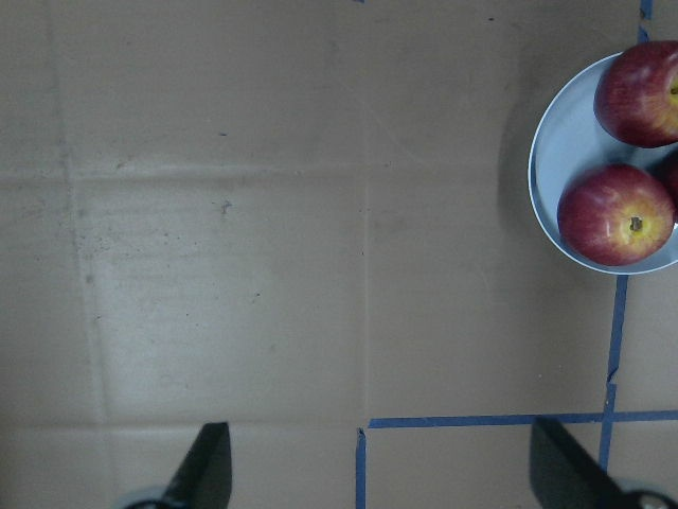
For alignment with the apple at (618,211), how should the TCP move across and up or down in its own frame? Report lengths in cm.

You'd move 19.1 centimeters right and 6.9 centimeters up.

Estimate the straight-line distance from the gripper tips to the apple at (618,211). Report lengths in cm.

The apple at (618,211) is 29.5 centimeters away.

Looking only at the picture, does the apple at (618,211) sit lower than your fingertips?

No.

